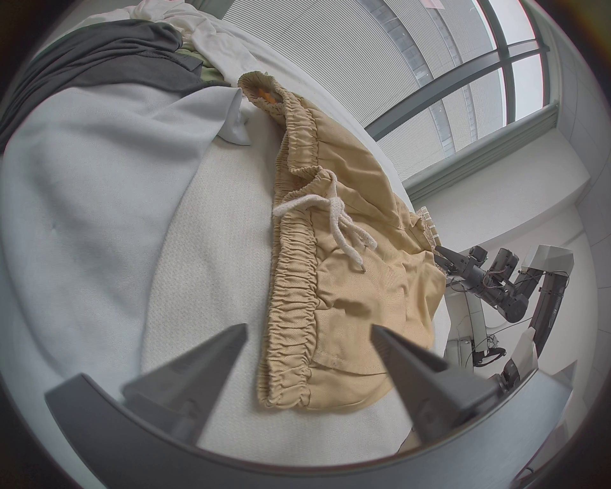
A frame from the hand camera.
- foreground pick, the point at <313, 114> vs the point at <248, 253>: the point at <248, 253>
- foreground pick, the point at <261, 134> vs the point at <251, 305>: the point at <251, 305>
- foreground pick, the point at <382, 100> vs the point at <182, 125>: the point at <182, 125>
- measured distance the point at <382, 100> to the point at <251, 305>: 1.521 m
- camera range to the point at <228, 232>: 0.092 m
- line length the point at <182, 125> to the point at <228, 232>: 0.068 m
